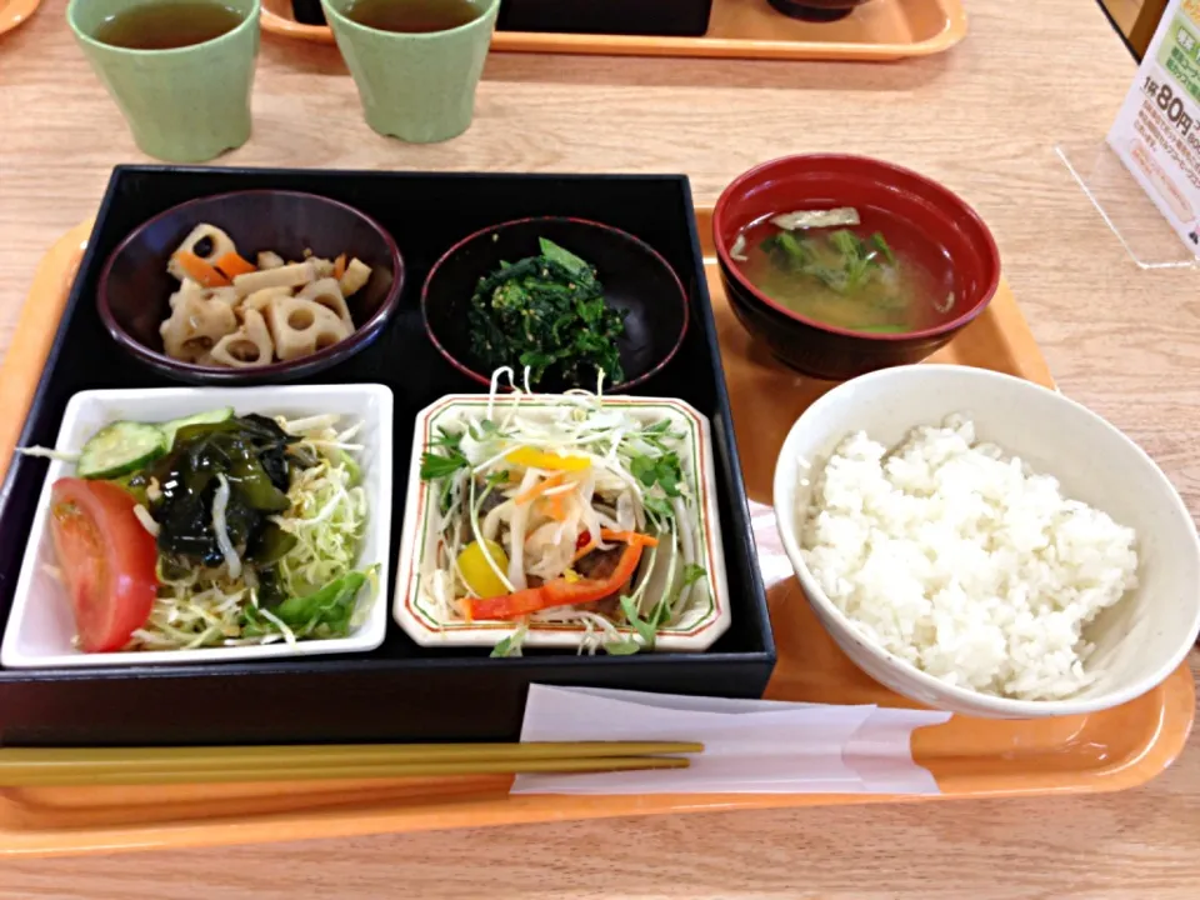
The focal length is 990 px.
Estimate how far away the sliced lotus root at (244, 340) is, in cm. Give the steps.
Endpoints: (210, 351), (273, 351)
True span ≈ 2.5 cm
Apparent span = 273 - 210 = 63 px
Depth = focal length * true span / apparent span = 990 * 2.5 / 63 = 39.3 cm
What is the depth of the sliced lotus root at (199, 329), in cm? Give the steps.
Endpoints: (161, 325), (238, 325)
True span ≈ 3.1 cm
Apparent span = 238 - 161 = 77 px
Depth = focal length * true span / apparent span = 990 * 3.1 / 77 = 39.9 cm
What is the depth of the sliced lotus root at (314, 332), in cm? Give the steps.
Endpoints: (270, 332), (350, 332)
True span ≈ 3.2 cm
Apparent span = 350 - 270 = 80 px
Depth = focal length * true span / apparent span = 990 * 3.2 / 80 = 39.6 cm
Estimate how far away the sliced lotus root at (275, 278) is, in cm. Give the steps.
Endpoints: (233, 285), (316, 272)
True span ≈ 3.5 cm
Apparent span = sqrt((316 - 233)^2 + (285 - 272)^2) = 84 px
Depth = focal length * true span / apparent span = 990 * 3.5 / 84 = 41.2 cm
